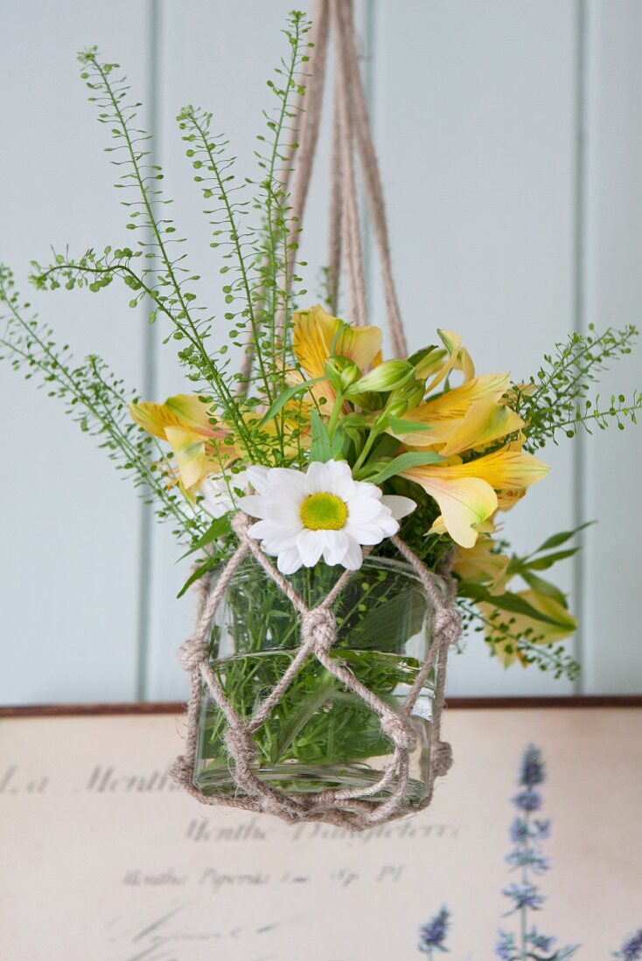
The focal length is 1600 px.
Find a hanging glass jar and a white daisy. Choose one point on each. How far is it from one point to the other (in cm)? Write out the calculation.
Hanging glass jar: at (315, 697), depth ~ 54.4 cm
White daisy: at (319, 515), depth ~ 53.5 cm
Difference across the image ~ 6.2 cm
Depth difference = 54.4 - 53.5 = 0.9 cm
Distance = sqrt(difference across the image**2 + depth difference**2) = sqrt(6.2**2 + 0.9**2) = 6.3 cm
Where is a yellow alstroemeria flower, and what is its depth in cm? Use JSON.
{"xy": [475, 487], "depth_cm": 53.5}
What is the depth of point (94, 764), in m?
0.750
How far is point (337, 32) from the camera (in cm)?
71.0
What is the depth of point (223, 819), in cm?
74.7
